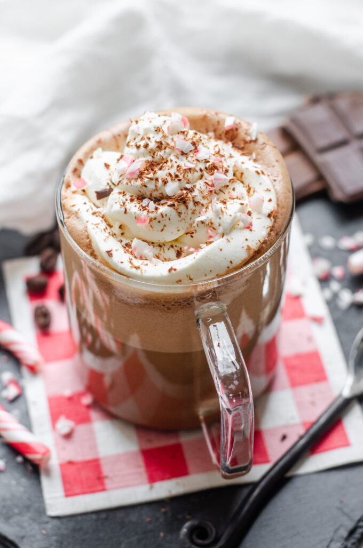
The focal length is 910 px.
Before I do anything, I need to know how wide the glass mug is. Round it.
8 centimetres.
From this photo, how wide is the hot chocolate drink? Round it.
8 centimetres.
What width must the gripper clear to close on the whipped cream swirl? Round it.
7 centimetres.
how far away is the glass mug from the camera in this shot
Round it.
34 centimetres.
Estimate how far the mug handle at 226,392 lies from the whipped cream swirl at 174,203 in the physical scene. Round it.
7 centimetres.
